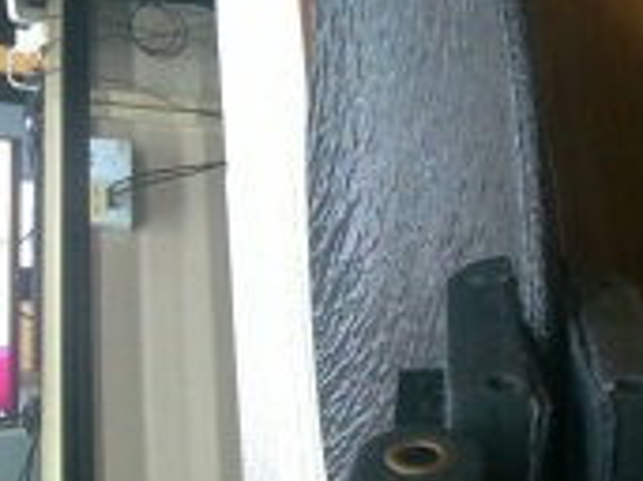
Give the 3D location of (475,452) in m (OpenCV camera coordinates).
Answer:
(0.014, 0.019, 0.070)

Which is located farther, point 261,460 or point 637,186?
point 261,460

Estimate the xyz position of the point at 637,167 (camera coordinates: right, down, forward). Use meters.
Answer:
(0.060, -0.014, 0.148)

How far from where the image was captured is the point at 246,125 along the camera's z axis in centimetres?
49.3

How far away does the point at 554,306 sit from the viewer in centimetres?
9.1

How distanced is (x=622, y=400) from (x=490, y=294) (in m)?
0.030

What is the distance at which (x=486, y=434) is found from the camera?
77 millimetres

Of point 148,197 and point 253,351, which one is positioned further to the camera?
point 148,197

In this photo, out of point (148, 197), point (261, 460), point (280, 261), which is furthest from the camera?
point (148, 197)

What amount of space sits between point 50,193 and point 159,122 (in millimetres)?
371

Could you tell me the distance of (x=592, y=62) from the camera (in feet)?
0.535

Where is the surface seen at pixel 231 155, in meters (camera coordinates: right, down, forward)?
(-0.054, -0.053, 0.533)

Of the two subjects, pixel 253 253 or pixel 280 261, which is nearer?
pixel 280 261

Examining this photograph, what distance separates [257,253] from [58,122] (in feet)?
3.146

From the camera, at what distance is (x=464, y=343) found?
87mm

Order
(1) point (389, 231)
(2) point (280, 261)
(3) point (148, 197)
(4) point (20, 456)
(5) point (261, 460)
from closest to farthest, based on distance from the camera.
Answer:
(1) point (389, 231) < (2) point (280, 261) < (5) point (261, 460) < (3) point (148, 197) < (4) point (20, 456)

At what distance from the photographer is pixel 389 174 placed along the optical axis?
0.203 metres

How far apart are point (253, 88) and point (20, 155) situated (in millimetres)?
1556

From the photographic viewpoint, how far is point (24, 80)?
1942mm

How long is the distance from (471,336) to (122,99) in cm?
167.3

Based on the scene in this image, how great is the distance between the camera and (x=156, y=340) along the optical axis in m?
1.543

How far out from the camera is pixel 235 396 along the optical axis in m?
1.548

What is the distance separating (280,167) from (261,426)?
0.480 feet
